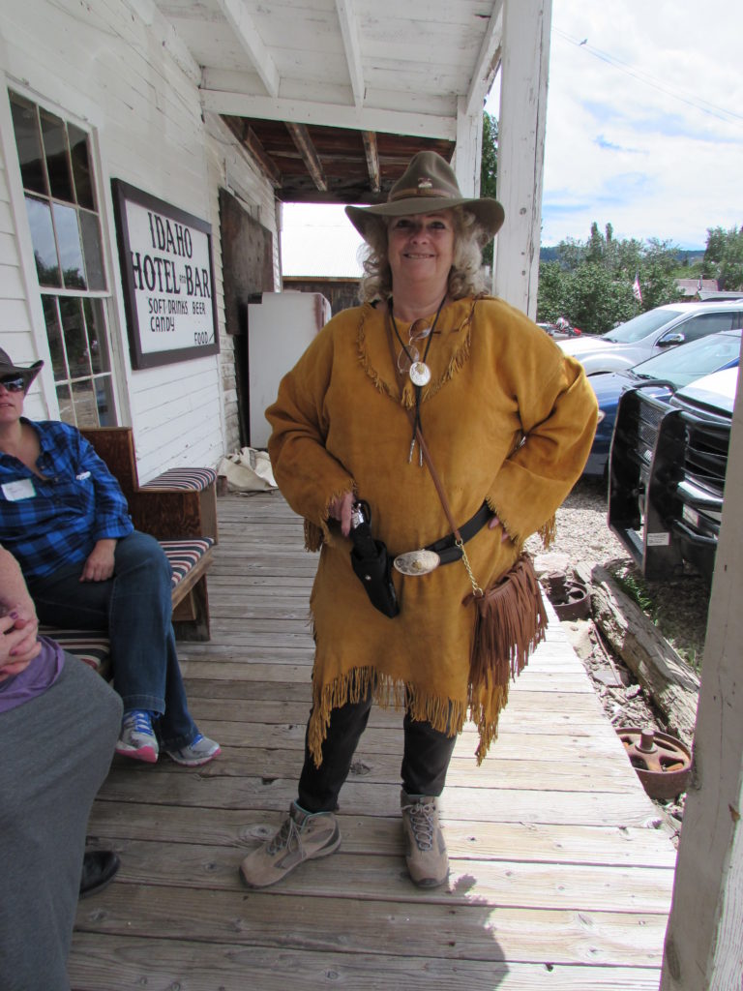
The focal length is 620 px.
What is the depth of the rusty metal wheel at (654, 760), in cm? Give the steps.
Endpoints: (637, 728), (674, 800)
Actual size ≈ 30.7 cm
Apparent size = √((674 − 637)² + (800 − 728)²) = 81 px
Distance from the camera = focal length × actual size / apparent size = 620 × 30.7 / 81 = 235.0 cm
